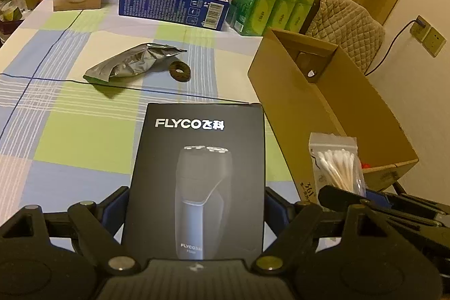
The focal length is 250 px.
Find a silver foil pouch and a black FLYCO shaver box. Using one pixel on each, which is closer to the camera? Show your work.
Silver foil pouch: pixel (135, 61), depth: about 41.7 cm
Black FLYCO shaver box: pixel (198, 192), depth: about 12.6 cm
Compare the depths: 12.6 < 41.7
Answer: black FLYCO shaver box
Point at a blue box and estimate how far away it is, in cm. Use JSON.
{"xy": [149, 2], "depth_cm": 56.3}
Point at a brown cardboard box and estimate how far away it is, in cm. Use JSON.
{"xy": [337, 100], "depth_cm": 52.8}
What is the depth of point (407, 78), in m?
0.697
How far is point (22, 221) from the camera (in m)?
0.074
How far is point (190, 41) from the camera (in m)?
0.575
